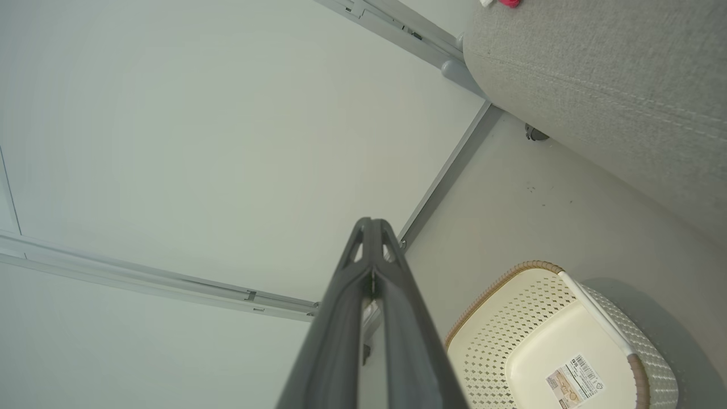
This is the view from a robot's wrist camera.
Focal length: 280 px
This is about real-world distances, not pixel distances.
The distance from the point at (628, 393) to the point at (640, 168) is 35.4 centimeters.
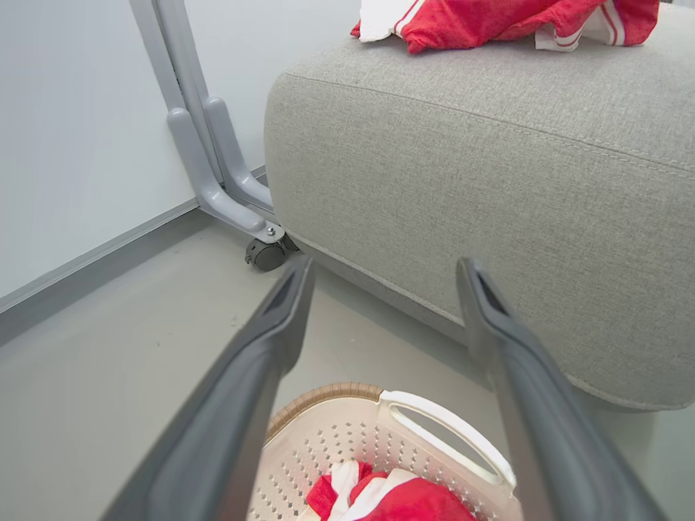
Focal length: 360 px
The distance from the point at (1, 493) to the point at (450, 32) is 67.8 centimeters.
